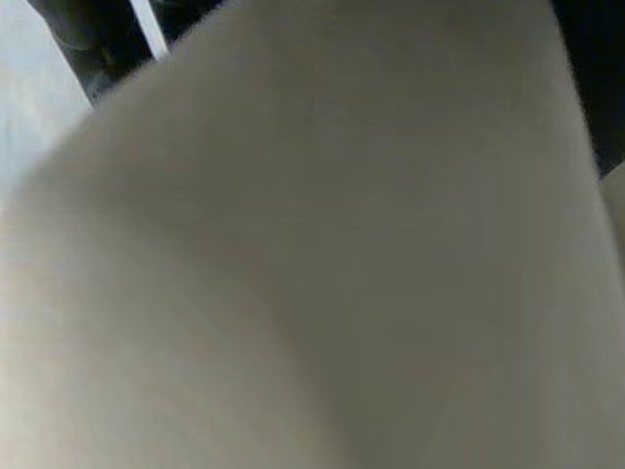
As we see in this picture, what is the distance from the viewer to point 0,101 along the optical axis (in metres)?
0.531

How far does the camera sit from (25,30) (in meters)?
0.539

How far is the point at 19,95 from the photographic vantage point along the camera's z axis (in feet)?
1.748

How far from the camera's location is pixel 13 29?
1.760 ft
